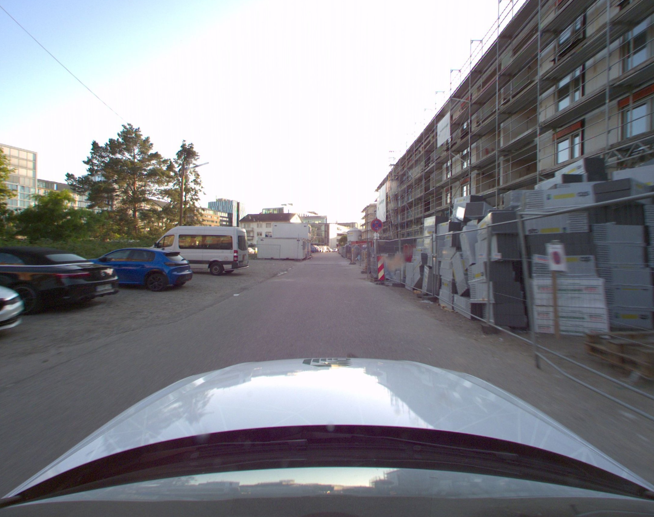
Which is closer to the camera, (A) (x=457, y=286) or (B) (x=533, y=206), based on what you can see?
(B) (x=533, y=206)

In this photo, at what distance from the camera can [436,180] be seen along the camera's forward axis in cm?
2470

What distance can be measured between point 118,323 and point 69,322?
0.95 metres

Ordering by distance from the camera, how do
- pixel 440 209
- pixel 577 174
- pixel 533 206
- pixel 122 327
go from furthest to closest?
1. pixel 440 209
2. pixel 577 174
3. pixel 122 327
4. pixel 533 206

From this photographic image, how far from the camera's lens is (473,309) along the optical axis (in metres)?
6.46

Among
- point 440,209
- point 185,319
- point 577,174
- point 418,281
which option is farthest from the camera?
point 440,209

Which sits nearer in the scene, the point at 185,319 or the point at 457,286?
the point at 185,319

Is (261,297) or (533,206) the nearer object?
(533,206)

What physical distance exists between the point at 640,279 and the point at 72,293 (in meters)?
11.7

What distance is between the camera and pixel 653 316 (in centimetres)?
566

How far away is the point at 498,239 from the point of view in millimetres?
5571

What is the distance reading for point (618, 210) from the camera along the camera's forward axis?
5810mm

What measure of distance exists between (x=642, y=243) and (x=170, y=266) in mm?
12175

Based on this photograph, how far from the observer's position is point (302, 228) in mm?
48709

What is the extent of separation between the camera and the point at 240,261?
15.9 metres

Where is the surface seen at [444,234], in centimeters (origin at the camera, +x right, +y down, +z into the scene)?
(340, -69, 855)

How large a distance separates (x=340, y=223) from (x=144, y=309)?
50.7 metres

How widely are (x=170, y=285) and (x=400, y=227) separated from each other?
34986 mm

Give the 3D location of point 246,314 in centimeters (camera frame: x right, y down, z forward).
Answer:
(-194, 131, 702)

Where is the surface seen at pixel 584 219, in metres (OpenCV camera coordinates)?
(4.63, -0.70, 5.33)

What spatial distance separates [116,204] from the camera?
132 feet

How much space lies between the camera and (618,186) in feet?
18.0

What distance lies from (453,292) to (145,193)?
1918 inches
